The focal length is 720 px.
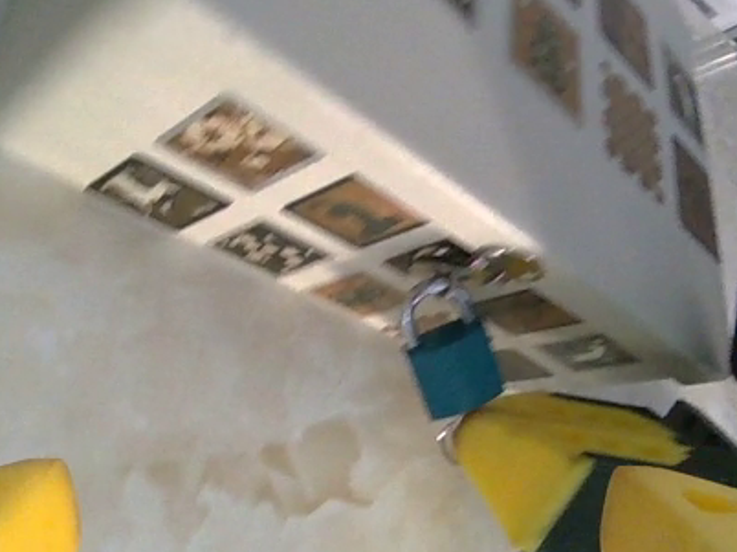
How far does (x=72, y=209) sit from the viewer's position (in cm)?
18.2

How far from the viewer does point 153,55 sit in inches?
5.26

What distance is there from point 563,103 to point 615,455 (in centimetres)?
10.1

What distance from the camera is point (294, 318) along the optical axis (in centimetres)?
22.8

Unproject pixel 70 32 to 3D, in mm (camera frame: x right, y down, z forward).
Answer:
(-58, -48, 135)

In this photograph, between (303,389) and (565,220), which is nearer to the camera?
(565,220)

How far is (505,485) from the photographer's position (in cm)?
21.1

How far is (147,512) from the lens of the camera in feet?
0.59

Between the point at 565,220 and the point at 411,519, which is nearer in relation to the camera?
the point at 565,220

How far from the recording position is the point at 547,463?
20.4 cm

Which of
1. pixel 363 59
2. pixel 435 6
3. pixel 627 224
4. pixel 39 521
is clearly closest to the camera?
pixel 39 521

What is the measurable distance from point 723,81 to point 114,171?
667mm

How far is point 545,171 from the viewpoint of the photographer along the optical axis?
190 millimetres

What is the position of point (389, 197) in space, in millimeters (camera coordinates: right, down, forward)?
(5, -19, 169)

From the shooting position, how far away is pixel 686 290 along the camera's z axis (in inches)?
9.46

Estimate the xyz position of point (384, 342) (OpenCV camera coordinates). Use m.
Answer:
(0.005, 0.023, 0.256)

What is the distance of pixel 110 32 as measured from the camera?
5.08 inches

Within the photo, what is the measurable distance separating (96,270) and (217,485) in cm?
6.6

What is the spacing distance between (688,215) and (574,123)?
0.08 meters

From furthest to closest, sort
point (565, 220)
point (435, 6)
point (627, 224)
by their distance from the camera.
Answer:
point (627, 224), point (565, 220), point (435, 6)

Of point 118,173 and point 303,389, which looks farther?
point 303,389

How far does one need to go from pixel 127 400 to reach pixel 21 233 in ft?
0.16

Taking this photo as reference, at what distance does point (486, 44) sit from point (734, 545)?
0.14 meters
